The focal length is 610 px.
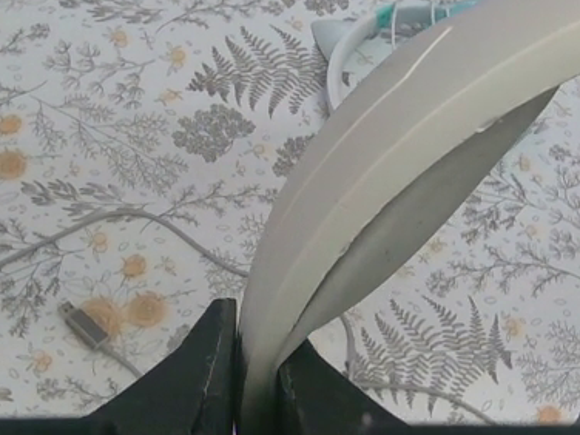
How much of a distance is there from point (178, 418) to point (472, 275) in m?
0.51

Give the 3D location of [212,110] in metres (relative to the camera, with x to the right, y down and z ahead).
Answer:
(-0.073, -0.099, 0.565)

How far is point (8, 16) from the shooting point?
1.850ft

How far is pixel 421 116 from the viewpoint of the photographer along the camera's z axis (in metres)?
0.09

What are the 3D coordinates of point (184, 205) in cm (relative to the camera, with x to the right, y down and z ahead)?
(-9.3, -1.0, 53.0)

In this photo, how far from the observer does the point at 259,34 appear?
601 millimetres

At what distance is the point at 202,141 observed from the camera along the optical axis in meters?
0.55

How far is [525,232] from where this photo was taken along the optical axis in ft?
1.89

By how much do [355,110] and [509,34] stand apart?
0.085ft

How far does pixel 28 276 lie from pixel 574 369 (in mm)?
477

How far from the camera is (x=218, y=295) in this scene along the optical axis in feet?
1.67

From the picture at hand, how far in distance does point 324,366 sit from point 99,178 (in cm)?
46.3

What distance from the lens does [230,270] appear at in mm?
517

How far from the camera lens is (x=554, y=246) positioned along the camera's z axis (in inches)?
22.66

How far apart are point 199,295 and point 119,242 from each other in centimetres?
8.2

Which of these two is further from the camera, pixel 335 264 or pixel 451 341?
pixel 451 341

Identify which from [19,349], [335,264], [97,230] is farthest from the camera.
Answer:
[97,230]

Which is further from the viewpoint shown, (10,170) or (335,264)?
(10,170)

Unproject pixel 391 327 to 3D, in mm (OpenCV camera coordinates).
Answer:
(86, 95, 524)

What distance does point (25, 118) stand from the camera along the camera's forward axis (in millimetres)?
533

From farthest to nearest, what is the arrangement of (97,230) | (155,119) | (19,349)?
(155,119)
(97,230)
(19,349)

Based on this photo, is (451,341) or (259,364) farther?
(451,341)
